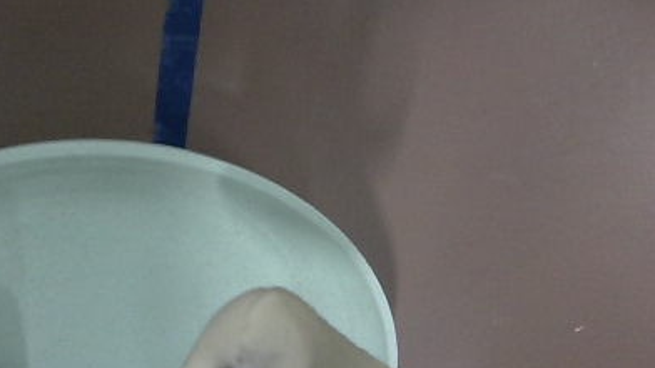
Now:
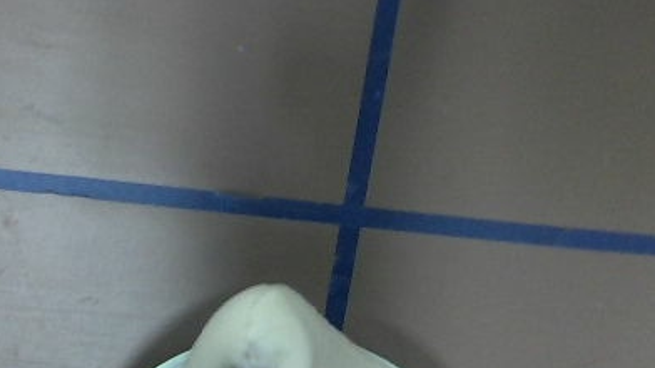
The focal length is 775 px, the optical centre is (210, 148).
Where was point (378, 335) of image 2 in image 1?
[245, 129]
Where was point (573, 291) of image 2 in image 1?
[556, 45]
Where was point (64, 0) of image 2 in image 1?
out of view
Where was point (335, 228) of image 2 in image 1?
out of view
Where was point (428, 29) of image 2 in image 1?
out of view
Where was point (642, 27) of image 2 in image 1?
out of view
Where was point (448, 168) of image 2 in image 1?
out of view
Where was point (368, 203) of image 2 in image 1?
out of view
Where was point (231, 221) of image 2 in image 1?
out of view
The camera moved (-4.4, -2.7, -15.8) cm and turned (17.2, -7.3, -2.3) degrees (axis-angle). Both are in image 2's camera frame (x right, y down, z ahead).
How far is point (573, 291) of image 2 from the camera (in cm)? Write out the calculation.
Match in image 1: (556, 45)
Lens distortion: small
Corrected for the turn = (556, 45) rotated by (-17.2, 7.3, 2.3) degrees = (686, 298)
Shift in x = 686 − 573 = 113 px
Pixels from centre = 686 − 210 = 476 px
Depth = (focal length × move right − pixels from centre × move ahead) ÷ shift = (775 × (-4.4) − 476 × (-15.8)) ÷ 113 = (-3410 − (-7520.8)) ÷ 113 = 4110.8 ÷ 113 = 36.4 cm
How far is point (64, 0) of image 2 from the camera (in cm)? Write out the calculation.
Match in image 1: out of view, so can't triangulate
Estimated depth ≈ 33.8 cm
